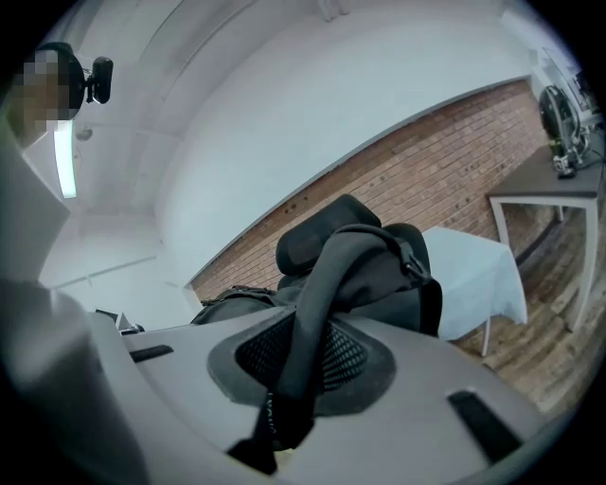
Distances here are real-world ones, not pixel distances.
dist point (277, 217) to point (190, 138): 1507 mm.
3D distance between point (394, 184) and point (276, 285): 1244 mm.
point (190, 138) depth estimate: 1205 mm.
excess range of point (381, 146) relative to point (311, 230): 317 mm.
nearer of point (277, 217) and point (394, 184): Point (394, 184).
